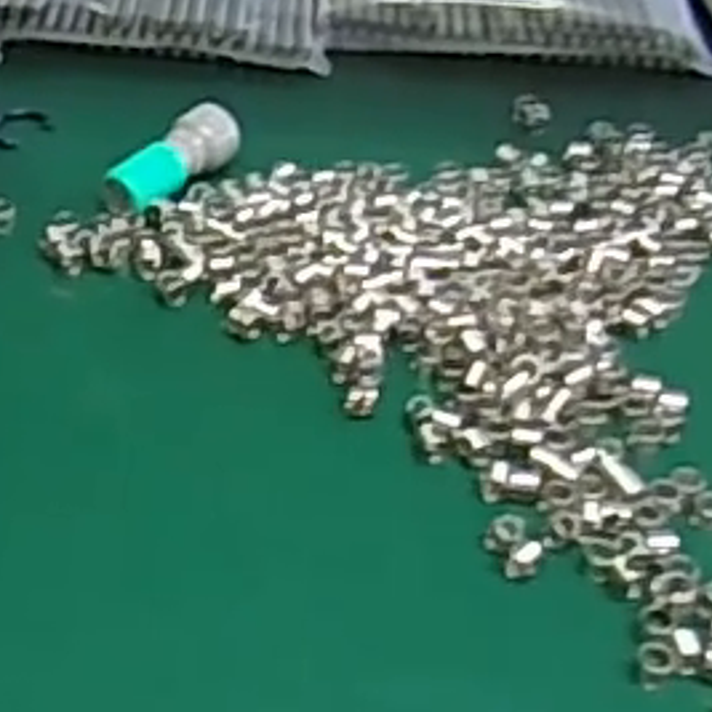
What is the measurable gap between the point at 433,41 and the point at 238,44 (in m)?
0.09

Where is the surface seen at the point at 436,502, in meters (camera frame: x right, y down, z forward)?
(0.025, 0.046, 0.490)

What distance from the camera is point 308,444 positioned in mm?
508

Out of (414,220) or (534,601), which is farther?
(414,220)

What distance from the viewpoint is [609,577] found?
18.26 inches

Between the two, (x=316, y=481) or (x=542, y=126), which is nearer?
(x=316, y=481)

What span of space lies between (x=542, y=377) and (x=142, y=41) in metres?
0.28

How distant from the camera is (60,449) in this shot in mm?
498

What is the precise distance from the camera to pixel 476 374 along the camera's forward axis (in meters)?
0.52

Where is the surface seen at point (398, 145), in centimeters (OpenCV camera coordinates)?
(1.8, -8.9, 64.2)

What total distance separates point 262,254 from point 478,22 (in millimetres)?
217

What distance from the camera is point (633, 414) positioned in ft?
1.71

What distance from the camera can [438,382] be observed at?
1.713ft

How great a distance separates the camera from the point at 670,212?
2.024ft

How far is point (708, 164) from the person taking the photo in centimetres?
64.8

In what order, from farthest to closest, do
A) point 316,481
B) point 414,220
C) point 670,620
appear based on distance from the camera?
point 414,220
point 316,481
point 670,620

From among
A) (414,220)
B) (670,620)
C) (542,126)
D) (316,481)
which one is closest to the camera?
(670,620)

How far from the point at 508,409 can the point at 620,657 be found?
0.10 m

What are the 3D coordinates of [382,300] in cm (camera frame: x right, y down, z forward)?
(1.0, -2.0, 55.2)

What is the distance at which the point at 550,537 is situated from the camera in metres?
0.47

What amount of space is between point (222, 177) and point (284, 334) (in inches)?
3.92

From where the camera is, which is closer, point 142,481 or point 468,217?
point 142,481

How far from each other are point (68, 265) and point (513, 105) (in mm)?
223
